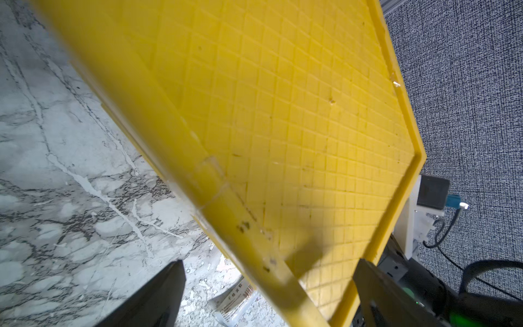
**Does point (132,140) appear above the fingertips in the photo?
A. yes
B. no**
A

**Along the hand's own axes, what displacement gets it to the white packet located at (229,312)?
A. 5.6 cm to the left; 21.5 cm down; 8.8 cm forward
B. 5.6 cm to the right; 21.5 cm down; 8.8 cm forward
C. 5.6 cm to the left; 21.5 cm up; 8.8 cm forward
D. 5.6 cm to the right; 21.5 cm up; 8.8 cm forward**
A

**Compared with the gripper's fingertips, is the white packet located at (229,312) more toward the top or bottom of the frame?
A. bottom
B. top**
A

